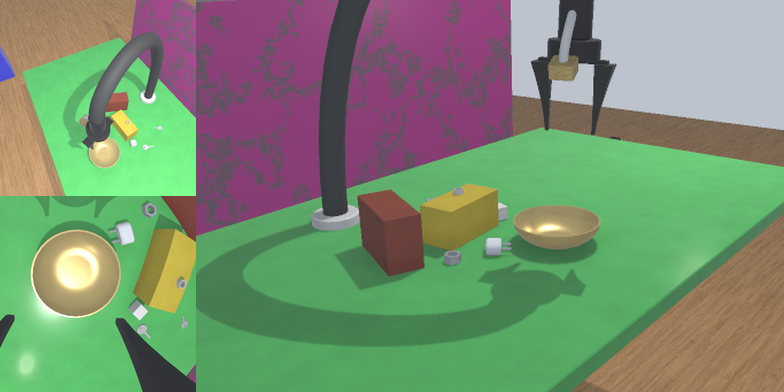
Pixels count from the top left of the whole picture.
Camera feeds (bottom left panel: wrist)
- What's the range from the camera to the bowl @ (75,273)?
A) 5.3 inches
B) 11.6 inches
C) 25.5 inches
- B
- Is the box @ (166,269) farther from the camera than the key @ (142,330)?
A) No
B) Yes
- A
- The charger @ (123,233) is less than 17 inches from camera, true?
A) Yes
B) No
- A
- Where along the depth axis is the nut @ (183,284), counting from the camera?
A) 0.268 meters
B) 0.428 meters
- A
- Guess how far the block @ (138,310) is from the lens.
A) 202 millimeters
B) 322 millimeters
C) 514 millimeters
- B
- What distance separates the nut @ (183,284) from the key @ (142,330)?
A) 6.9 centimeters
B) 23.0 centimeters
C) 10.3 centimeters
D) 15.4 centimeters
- D
